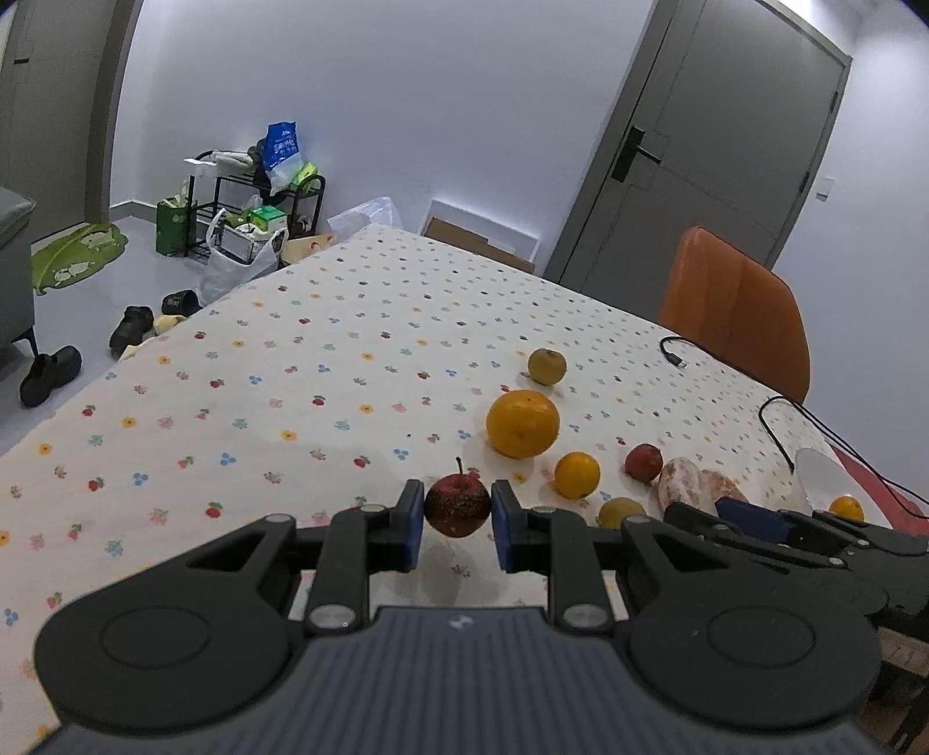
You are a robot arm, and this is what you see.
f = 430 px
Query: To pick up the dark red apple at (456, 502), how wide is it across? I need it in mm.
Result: 21 mm
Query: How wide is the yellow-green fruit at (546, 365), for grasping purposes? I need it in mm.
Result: 28 mm
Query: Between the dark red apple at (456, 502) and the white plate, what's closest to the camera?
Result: the dark red apple
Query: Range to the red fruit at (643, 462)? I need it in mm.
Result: 251 mm
